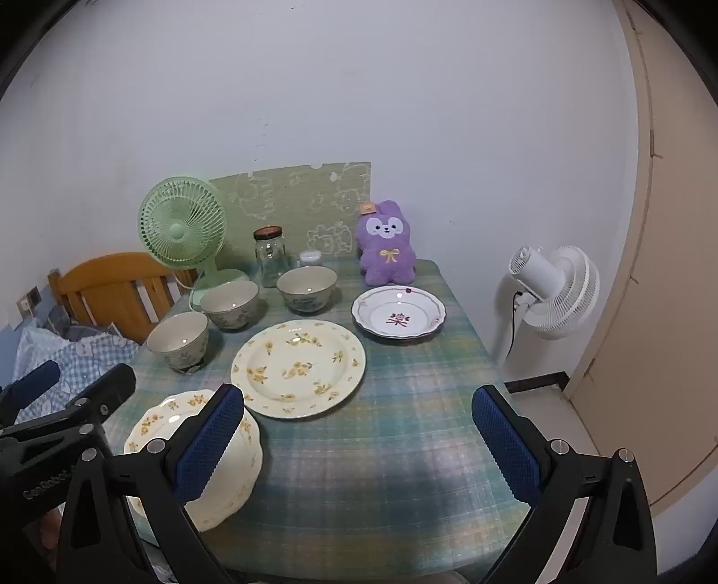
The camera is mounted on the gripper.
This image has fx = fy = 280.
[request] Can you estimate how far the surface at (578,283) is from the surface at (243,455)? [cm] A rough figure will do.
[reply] 80 centimetres
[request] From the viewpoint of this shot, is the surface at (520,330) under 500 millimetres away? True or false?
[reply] False
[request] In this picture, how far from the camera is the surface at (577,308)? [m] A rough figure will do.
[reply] 0.54 metres
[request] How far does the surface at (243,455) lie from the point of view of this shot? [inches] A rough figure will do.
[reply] 11 inches
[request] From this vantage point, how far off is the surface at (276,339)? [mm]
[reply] 460 millimetres
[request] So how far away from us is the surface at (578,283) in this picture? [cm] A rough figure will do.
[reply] 55 centimetres
